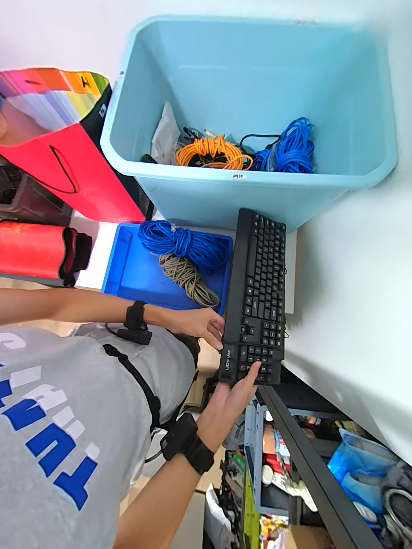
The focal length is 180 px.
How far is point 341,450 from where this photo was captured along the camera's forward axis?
1.119 feet

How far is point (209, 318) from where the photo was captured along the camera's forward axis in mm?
425

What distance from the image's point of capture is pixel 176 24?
0.462 meters

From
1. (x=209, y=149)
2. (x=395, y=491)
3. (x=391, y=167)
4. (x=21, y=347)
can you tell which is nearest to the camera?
(x=21, y=347)

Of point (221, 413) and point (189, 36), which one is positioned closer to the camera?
point (221, 413)

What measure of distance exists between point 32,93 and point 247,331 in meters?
0.798

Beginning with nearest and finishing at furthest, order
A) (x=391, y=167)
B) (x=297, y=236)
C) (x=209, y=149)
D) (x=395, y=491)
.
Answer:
1. (x=395, y=491)
2. (x=391, y=167)
3. (x=209, y=149)
4. (x=297, y=236)

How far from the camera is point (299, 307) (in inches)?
30.29

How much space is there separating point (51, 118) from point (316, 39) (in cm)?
75.4

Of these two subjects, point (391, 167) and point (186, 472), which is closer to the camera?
point (186, 472)

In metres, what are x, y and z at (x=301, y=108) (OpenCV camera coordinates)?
(0.326, -0.568, 0.633)

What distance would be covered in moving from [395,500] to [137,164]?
0.746 metres

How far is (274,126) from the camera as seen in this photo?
2.322 feet

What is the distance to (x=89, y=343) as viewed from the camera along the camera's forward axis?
0.333 meters

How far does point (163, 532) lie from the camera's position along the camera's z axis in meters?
0.282

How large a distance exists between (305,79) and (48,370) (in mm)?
945

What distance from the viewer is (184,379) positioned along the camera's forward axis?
47.0cm

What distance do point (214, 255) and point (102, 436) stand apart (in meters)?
0.518

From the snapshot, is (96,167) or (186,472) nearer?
(186,472)

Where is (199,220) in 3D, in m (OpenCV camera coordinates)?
(-0.026, -0.200, 0.685)

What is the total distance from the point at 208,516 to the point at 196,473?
1.302 meters

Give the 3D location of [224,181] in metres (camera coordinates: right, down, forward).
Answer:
(0.039, -0.195, 0.389)

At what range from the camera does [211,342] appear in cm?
41.5
